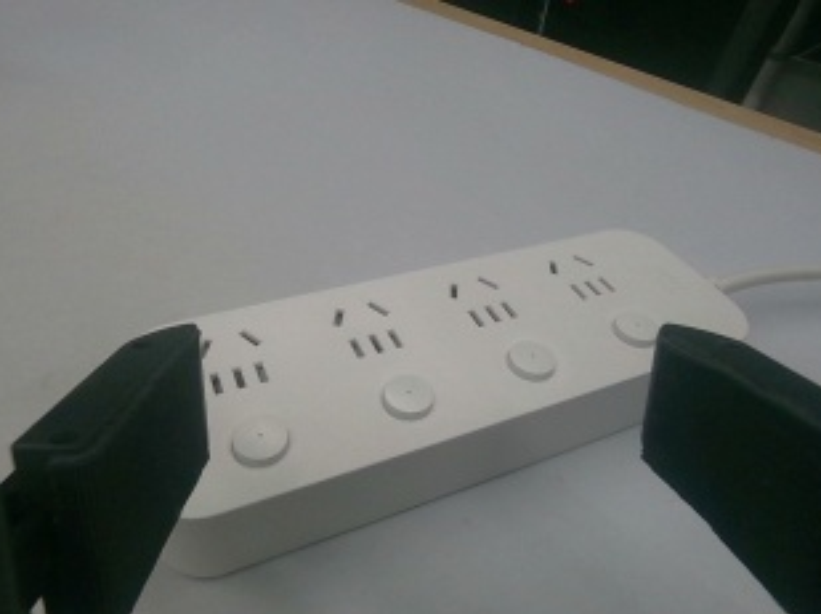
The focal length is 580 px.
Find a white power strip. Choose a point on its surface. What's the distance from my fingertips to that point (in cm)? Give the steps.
Where the fingertips would meet: pixel (405, 363), depth ≈ 11.2 cm
White power strip: pixel (397, 386), depth ≈ 15.9 cm
Ahead = object depth − fingertip depth = 15.9 − 11.2 = 4.7 cm
Right of the fingertips ≈ 0.1 cm
Down from the fingertips ≈ 1.0 cm
Total distance = √(ahead² + right² + down²) = √(4.7² + 0.1² + 1.0²) = 4.8 cm
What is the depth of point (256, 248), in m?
0.251
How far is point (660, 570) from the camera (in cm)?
16.2
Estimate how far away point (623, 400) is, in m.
0.179
